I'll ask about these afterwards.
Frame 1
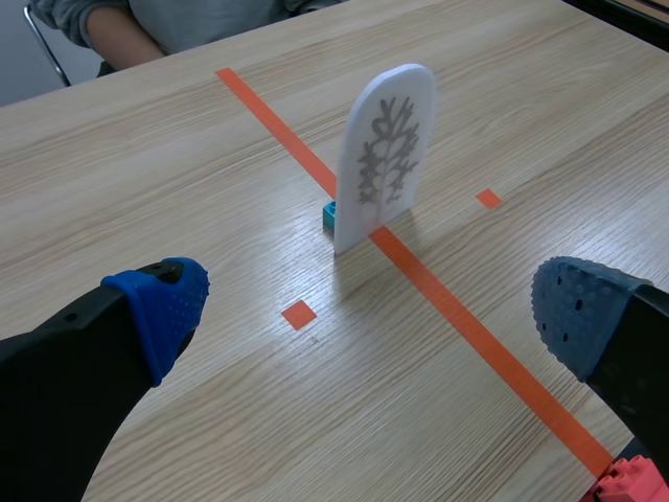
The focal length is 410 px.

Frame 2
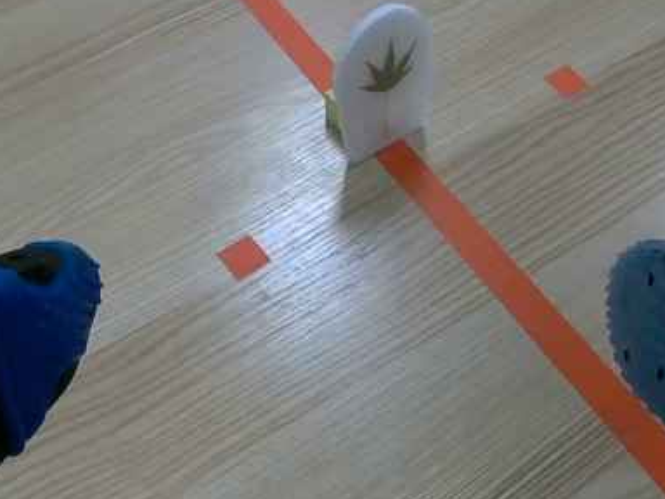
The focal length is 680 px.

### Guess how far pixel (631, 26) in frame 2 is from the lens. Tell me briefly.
Roughly 420 mm from the viewpoint.

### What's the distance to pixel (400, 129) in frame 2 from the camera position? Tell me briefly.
Maybe 374 mm.

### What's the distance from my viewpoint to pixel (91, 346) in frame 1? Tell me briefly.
Depth: 75 mm.

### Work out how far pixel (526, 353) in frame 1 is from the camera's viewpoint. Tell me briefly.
Depth: 310 mm.

